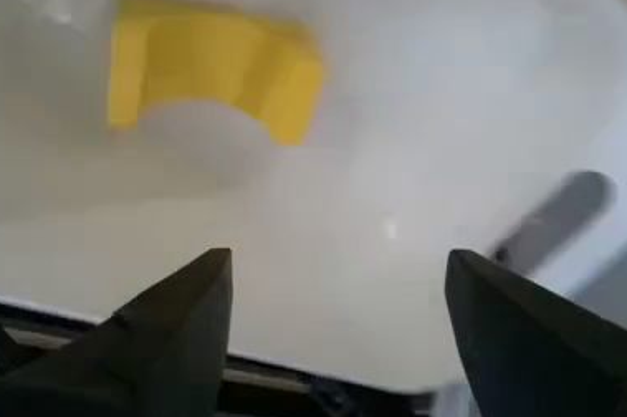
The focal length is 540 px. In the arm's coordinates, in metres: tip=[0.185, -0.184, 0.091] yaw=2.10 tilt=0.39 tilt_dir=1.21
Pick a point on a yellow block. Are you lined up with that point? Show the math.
Yellow block: pixel (194, 52)
Where the gripper would land: (259, 75)
Offset right in the picture ~ -0.021 m
Offset up in the picture ~ 0.010 m
Picture right, in the arm's axes = (cos(yaw), sin(yaw)) = (cos(2.10), sin(2.10)) = (-0.505, 0.863)
Picture up, in the arm's axes = (-sin(yaw), cos(yaw)) = (-0.863, -0.505)
Move = offset right * picture right + offset up * picture up = -0.021 * (-0.505, 0.863) + 0.010 * (-0.863, -0.505) = (0.002, -0.023) m
New position = tip + move = (0.185, -0.184) + (0.002, -0.023) = (0.187, -0.207) m
Distance to move = sqrt(0.002**2 + (-0.023)**2) = 0.023 m
Lined up (within 0.02 m)? 0.023 >= 0.02, so no
